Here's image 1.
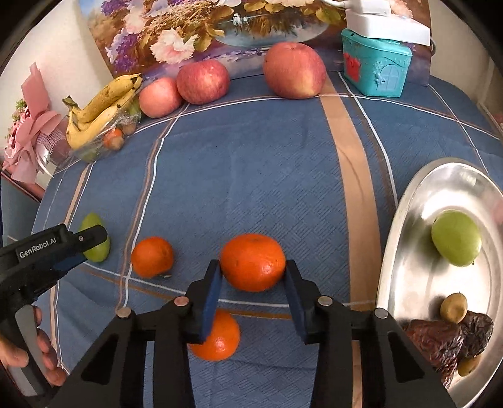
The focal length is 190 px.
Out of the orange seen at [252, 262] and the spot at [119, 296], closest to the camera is the orange seen at [252, 262].
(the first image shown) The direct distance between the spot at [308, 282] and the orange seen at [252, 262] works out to 3 cm.
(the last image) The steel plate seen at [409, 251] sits 10 cm from the camera.
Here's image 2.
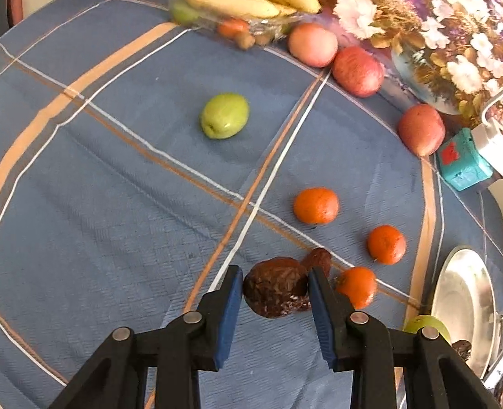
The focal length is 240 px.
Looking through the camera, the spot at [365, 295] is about 16 cm away.
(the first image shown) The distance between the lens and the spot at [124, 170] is 22 cm.
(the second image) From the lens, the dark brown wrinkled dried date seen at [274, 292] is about 11 cm away.
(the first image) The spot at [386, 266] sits 8 cm from the camera.
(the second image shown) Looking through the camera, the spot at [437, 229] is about 25 cm away.
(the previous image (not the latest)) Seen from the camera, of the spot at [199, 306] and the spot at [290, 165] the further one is the spot at [290, 165].
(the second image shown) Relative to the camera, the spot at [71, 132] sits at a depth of 17 cm.
